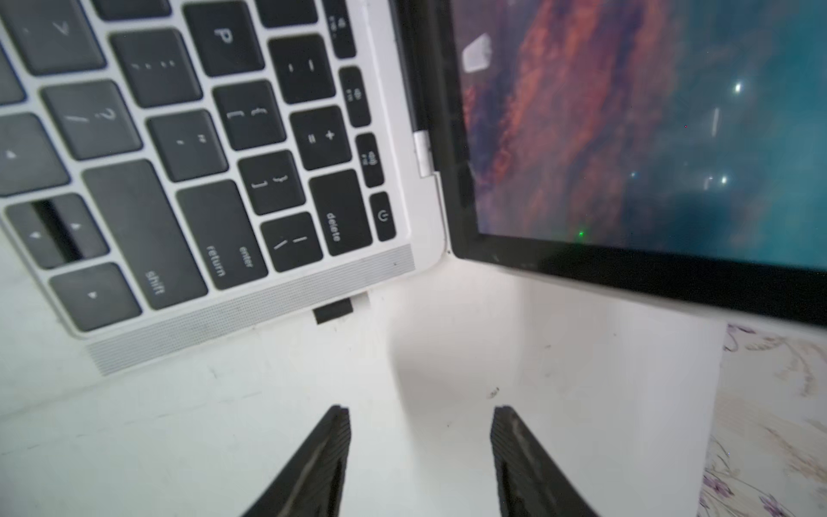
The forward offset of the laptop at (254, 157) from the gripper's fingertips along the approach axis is 33 millimetres.
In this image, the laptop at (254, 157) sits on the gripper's left.
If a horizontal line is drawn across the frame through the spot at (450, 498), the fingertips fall above it.
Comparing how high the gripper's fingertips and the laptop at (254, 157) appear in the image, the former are lower.
